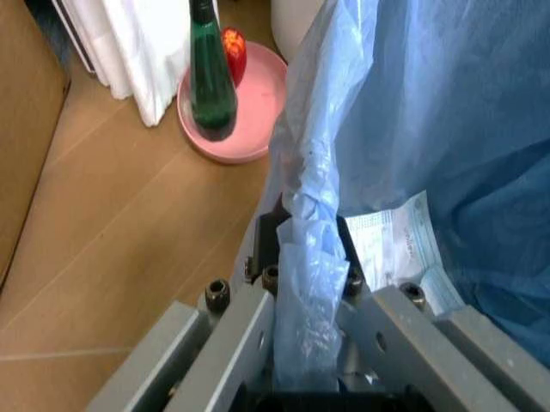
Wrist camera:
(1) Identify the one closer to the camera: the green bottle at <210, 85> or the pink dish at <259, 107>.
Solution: The green bottle is nearer the lens.
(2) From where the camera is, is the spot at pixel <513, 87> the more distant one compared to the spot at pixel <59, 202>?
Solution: no
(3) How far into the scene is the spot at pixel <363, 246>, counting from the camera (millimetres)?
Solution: Maybe 242 millimetres.
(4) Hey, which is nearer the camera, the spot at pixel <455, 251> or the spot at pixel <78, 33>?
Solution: Should be the spot at pixel <455, 251>.
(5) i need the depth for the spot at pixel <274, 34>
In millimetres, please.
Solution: 567 millimetres or so.
